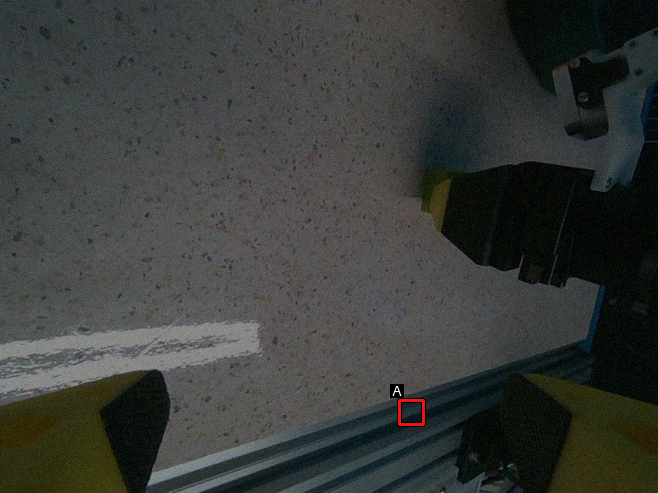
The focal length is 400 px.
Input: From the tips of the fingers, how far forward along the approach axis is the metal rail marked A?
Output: Something like 176 mm.
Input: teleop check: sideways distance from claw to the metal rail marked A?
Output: Probably 67 mm right.
